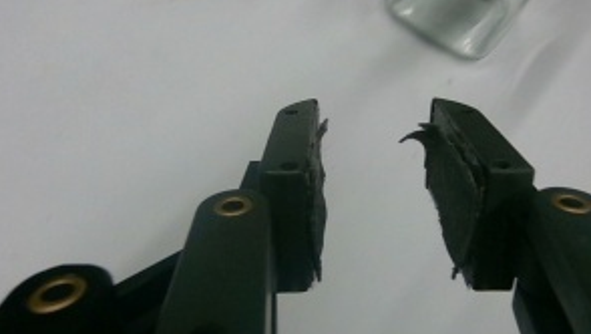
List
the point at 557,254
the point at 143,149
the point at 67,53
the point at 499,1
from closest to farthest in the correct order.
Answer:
1. the point at 557,254
2. the point at 143,149
3. the point at 67,53
4. the point at 499,1

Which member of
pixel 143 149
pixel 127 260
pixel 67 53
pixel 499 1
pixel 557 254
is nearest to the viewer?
pixel 557 254

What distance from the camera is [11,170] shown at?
0.21 metres

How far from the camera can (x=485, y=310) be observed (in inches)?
7.41

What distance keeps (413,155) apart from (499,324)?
3.44 inches

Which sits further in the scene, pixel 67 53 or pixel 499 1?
pixel 499 1

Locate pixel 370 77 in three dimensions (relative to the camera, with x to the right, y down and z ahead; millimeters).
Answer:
(42, -50, 240)

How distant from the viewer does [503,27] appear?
0.855 feet

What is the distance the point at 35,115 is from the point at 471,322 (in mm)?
224

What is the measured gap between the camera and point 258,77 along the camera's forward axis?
0.776 feet

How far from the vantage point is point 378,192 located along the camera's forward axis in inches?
8.31

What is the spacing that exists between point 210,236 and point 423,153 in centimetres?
17.0

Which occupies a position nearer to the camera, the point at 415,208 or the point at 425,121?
the point at 415,208

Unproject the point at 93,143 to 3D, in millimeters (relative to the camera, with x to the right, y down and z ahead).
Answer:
(-95, -11, 217)

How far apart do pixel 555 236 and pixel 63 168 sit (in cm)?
20.8

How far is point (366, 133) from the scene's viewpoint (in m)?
0.23

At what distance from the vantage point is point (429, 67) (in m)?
0.24

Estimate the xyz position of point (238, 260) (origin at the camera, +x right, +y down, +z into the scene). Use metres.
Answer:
(-0.008, 0.014, 0.066)

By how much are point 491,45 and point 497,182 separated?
21.3 centimetres

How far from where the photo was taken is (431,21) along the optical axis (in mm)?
256

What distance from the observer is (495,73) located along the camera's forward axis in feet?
0.81

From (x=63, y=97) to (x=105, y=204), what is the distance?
6.4cm

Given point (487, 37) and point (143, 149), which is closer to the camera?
point (143, 149)
